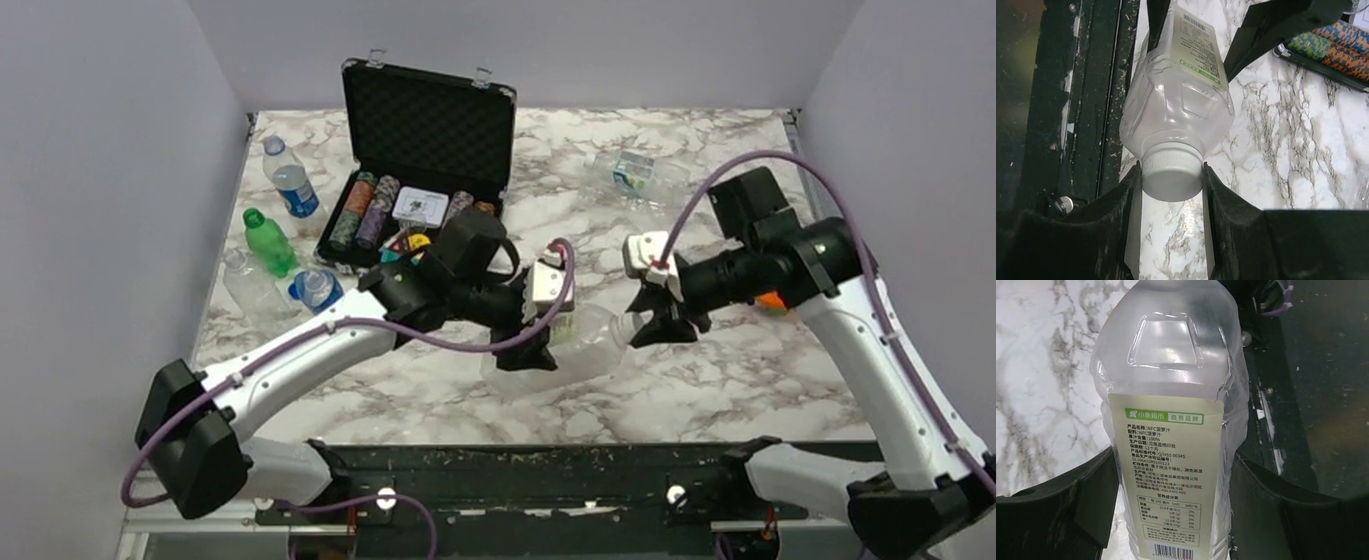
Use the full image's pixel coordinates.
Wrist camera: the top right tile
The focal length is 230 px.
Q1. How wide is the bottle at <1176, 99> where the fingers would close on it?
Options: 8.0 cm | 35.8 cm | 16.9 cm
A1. 8.0 cm

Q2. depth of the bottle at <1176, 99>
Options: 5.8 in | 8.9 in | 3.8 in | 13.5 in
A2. 5.8 in

